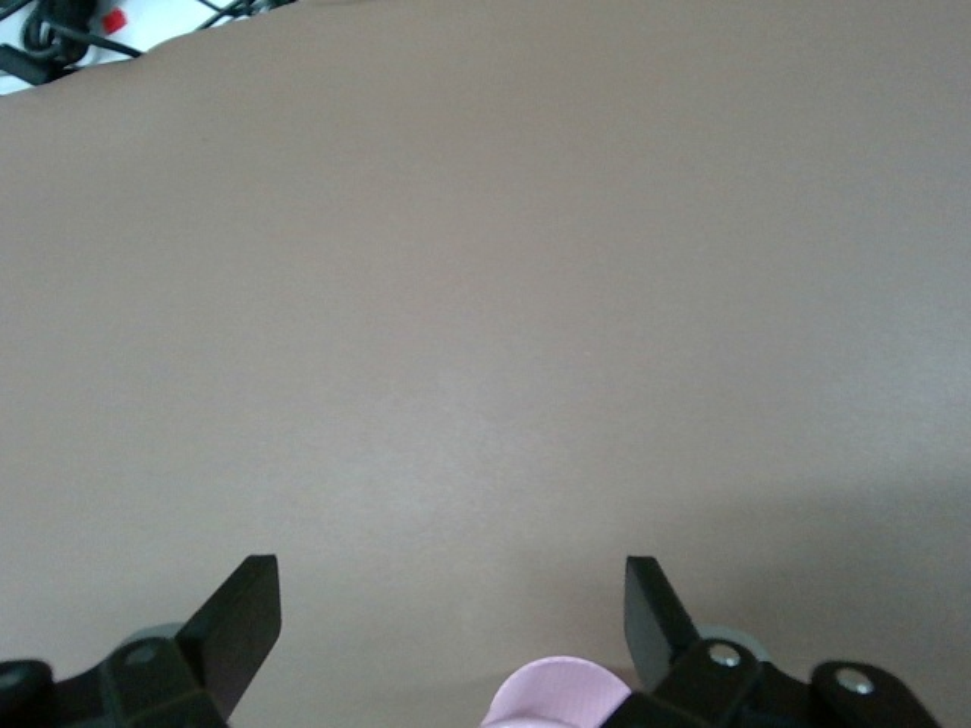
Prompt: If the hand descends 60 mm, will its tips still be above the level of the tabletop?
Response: Yep

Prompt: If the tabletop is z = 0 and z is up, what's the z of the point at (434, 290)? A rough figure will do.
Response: 0 mm

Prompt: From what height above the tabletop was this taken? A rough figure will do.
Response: 315 mm

